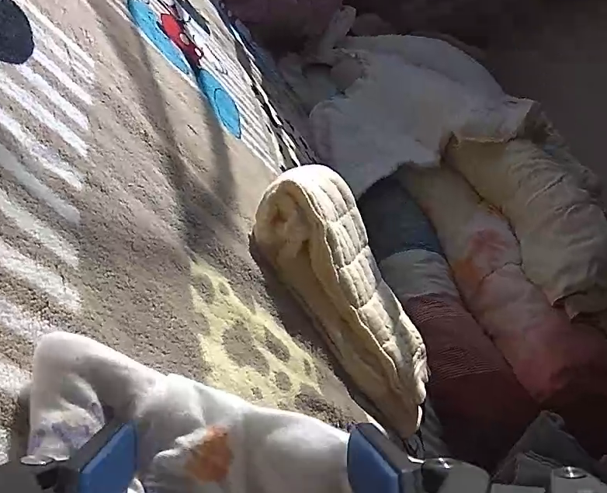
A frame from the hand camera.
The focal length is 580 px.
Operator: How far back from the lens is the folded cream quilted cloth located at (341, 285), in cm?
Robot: roughly 46.2 centimeters
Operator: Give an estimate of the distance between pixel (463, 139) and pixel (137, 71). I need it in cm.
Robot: roughly 68.3 centimeters
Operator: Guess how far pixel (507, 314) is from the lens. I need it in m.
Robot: roughly 0.801 meters
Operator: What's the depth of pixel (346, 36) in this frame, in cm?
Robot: roughly 142.4 centimeters
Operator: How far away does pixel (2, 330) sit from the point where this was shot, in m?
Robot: roughly 0.157 meters
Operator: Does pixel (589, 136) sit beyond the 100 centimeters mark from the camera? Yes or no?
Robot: yes
